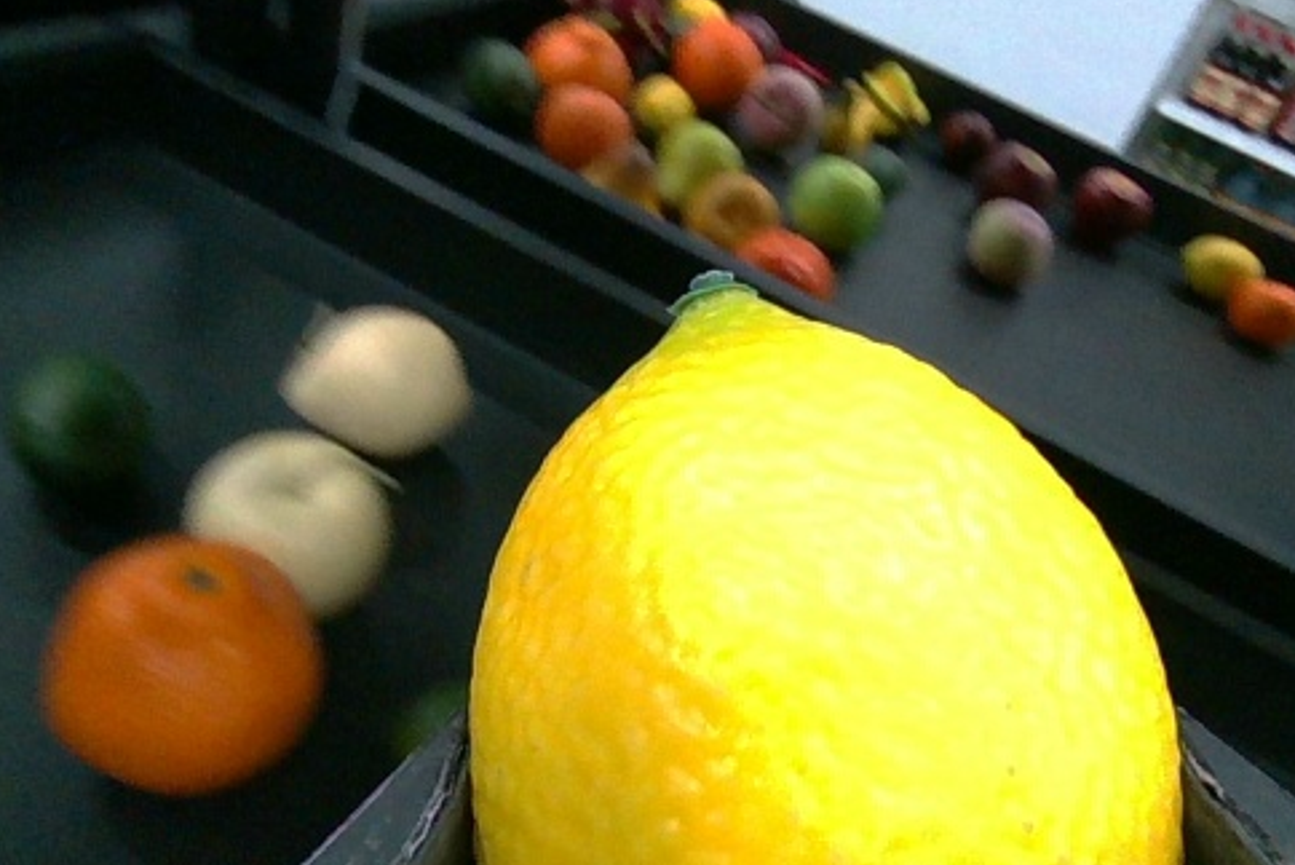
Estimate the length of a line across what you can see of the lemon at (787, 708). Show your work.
Actual span ≈ 5.6 cm
Edges: (472, 708), (1173, 708)
Span in the image = 1173 - 472 = 701 px
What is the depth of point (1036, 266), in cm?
106.9
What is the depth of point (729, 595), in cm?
7.3
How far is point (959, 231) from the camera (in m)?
1.174
